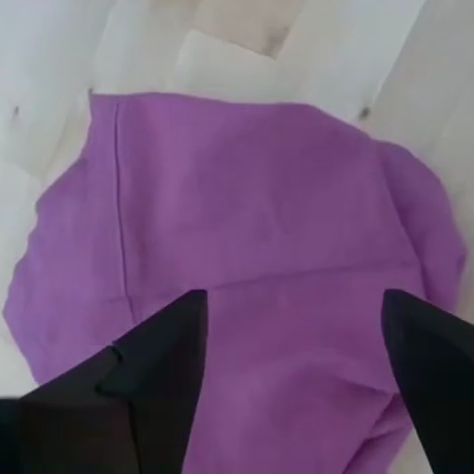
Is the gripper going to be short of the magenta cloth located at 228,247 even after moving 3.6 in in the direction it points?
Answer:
Nope
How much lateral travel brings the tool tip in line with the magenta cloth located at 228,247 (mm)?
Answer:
Left by 22 mm
